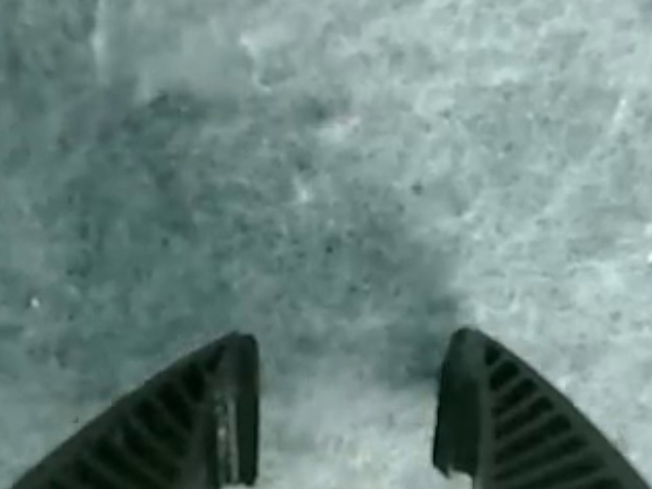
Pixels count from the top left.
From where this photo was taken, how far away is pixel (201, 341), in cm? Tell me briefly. I'd say 13.2 cm.
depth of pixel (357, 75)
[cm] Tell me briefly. Around 12.6 cm.
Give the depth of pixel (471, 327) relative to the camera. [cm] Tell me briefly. Somewhere near 13.1 cm.
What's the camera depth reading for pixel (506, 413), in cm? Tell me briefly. The camera is 10.8 cm from pixel (506, 413).
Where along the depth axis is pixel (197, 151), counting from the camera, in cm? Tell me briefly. About 12.8 cm.
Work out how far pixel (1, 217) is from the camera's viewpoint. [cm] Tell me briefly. Roughly 13.0 cm.
